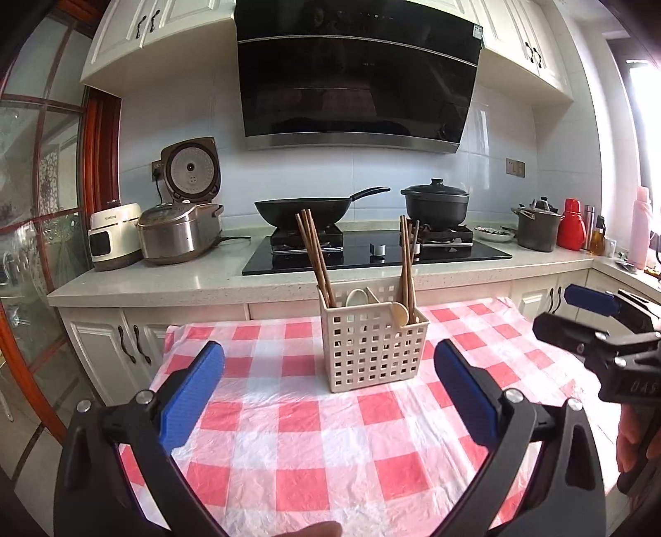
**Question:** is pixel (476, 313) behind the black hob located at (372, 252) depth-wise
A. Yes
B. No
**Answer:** B

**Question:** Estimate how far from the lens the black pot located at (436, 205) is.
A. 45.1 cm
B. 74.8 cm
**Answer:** B

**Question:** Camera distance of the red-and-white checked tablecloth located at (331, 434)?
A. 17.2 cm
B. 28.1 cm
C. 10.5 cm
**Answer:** B

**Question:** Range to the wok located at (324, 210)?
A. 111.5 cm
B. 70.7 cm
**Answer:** B

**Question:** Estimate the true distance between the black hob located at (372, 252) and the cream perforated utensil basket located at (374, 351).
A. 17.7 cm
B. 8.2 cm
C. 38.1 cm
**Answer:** C

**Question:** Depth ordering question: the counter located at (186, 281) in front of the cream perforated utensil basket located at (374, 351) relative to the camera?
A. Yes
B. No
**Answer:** B

